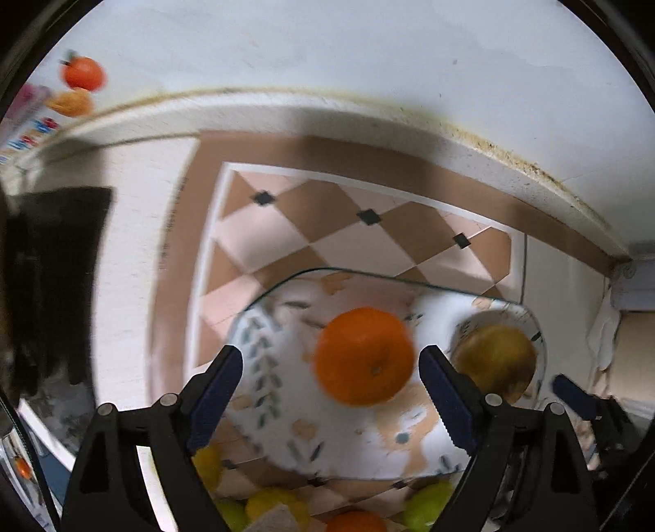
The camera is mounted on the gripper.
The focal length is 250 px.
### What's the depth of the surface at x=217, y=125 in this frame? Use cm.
Around 17.5 centimetres.

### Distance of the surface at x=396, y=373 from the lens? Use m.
0.129 metres, roughly.

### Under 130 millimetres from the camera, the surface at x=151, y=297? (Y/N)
N

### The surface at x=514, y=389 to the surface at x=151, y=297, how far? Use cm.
About 28.7 centimetres.

